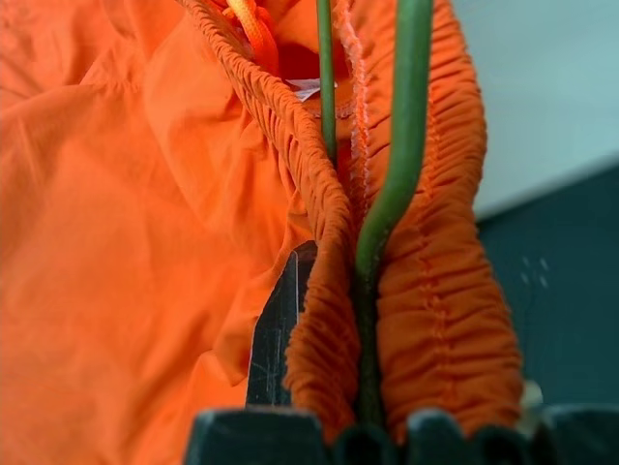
Question: is the point at column 462, row 74 more distant from the lens than the point at column 22, row 287
Answer: no

Question: Please report the distance between the lens and the point at column 111, row 355. I need it in millimeters.
Answer: 177mm

Question: Depth-wise, how much farther is the point at column 100, row 266 than the point at column 355, row 401 in millimeters?
Answer: 107mm

Question: Of the two, the point at column 486, row 298 and the point at column 87, row 175, which one is farther back?
Answer: the point at column 87, row 175

Question: How far do you reckon the point at column 87, row 175 is from the point at column 22, row 287 in millimeters?
Answer: 68mm

